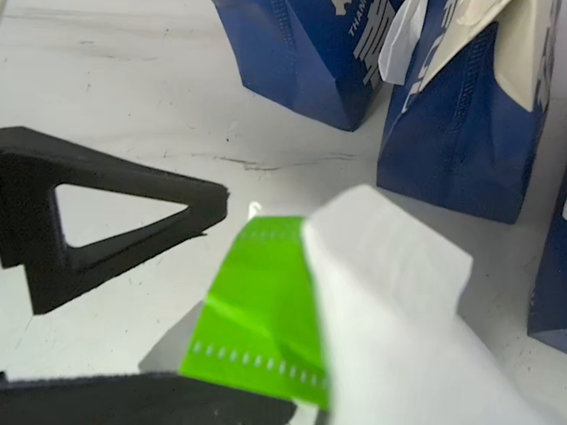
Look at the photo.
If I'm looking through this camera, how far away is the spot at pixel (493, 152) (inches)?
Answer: Roughly 10.5 in.
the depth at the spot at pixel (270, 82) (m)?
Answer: The camera is 0.427 m from the spot at pixel (270, 82).
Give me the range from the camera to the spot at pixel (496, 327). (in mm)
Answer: 364 mm or so.
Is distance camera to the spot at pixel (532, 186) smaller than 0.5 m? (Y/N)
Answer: Y
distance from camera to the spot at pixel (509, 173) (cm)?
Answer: I'd say 28.0 cm.
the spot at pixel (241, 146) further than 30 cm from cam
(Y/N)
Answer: Y
